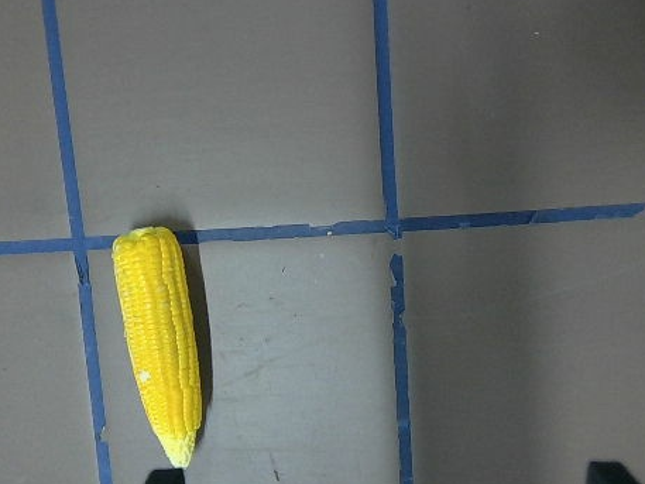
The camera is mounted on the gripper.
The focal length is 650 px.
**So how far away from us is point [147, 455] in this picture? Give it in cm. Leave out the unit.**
53.4

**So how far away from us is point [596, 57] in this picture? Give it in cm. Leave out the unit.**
47.0

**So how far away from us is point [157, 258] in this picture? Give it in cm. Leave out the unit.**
47.0

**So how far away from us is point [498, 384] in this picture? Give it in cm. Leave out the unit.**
50.9

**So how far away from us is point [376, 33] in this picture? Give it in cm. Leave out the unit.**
47.7

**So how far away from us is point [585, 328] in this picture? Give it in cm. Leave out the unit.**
49.8

